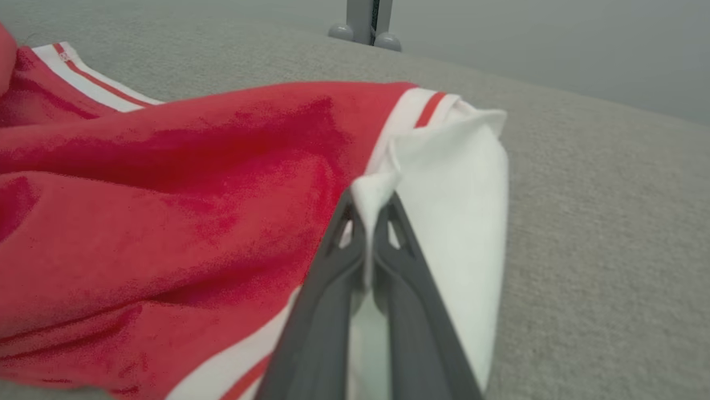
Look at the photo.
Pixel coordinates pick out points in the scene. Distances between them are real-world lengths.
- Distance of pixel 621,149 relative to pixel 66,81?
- ~29.6 cm.
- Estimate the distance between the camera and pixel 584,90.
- ~50.1 cm.
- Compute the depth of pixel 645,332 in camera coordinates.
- ~13.3 cm.
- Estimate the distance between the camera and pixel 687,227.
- ~17.0 cm.
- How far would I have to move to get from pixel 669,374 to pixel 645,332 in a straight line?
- ~1.4 cm.
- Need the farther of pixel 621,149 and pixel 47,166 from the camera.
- Pixel 621,149.
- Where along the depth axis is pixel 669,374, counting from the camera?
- ~12.3 cm.
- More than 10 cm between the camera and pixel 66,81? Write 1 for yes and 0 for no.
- 1
